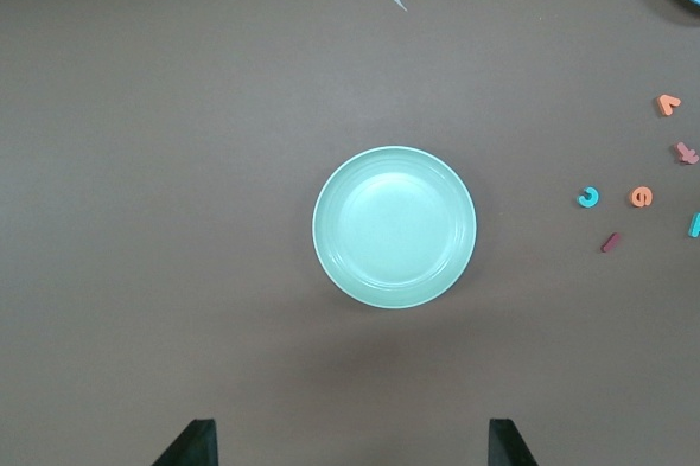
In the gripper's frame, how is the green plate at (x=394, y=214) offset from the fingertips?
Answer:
Go 2.3 centimetres right, 7.7 centimetres up and 41.7 centimetres forward.
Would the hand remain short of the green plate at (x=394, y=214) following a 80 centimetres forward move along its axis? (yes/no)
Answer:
No.
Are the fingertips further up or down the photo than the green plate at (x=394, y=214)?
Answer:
The fingertips are further down in the photo.
